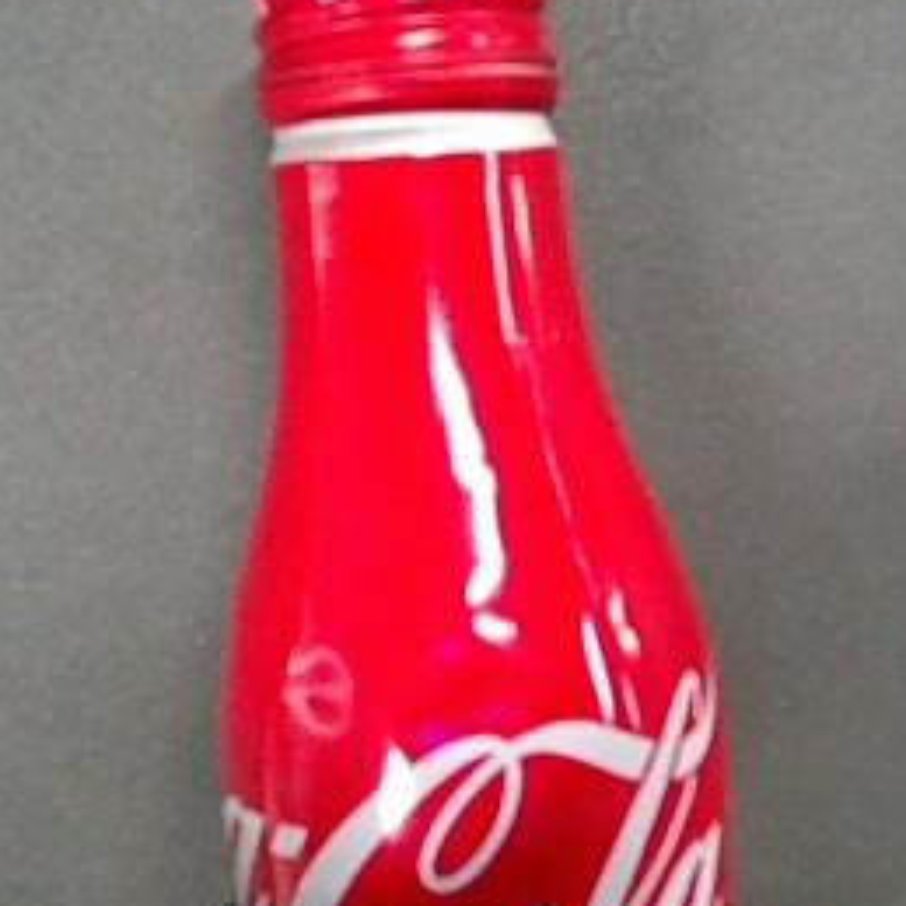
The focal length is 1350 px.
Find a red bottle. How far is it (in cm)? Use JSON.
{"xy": [473, 764], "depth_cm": 10.3}
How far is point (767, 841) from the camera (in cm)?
17.0
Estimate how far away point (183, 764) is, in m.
0.159
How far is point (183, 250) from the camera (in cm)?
14.9
